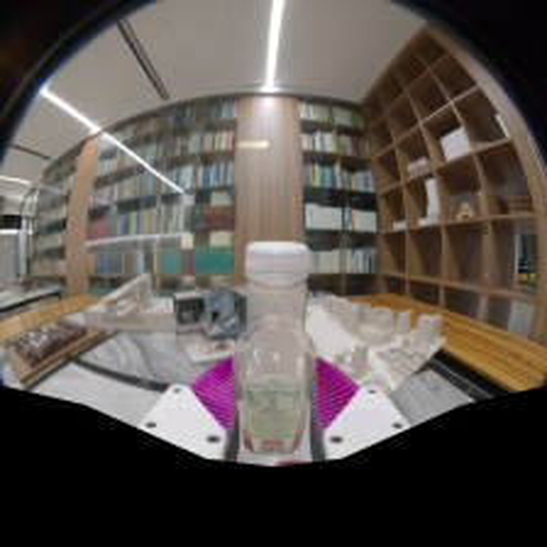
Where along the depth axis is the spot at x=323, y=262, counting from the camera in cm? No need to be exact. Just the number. 236
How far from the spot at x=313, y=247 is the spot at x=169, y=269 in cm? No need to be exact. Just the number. 168
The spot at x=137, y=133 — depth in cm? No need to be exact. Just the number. 203
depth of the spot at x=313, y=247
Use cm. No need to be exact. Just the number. 245
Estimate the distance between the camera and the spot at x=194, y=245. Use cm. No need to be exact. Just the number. 226
